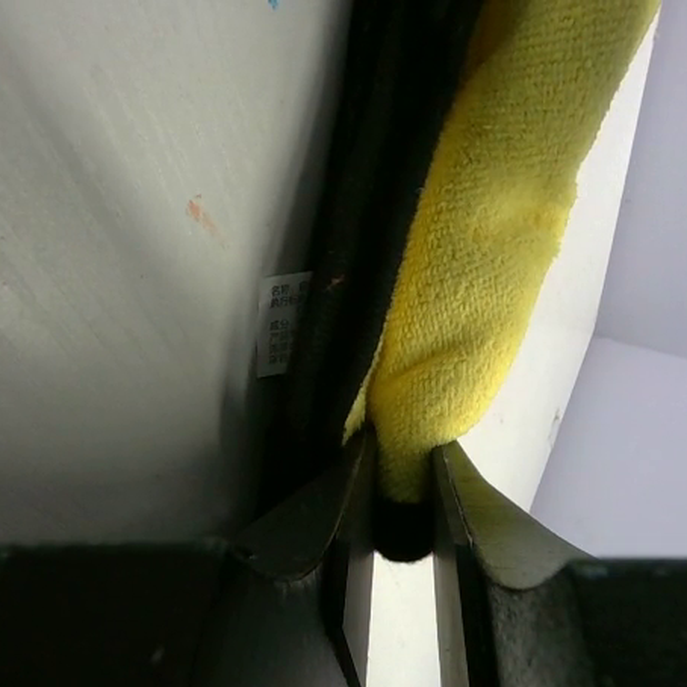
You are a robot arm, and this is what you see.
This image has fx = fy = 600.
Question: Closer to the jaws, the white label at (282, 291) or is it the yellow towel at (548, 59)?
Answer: the white label

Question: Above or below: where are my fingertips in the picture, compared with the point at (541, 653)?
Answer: above

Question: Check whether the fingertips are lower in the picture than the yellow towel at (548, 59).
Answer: yes

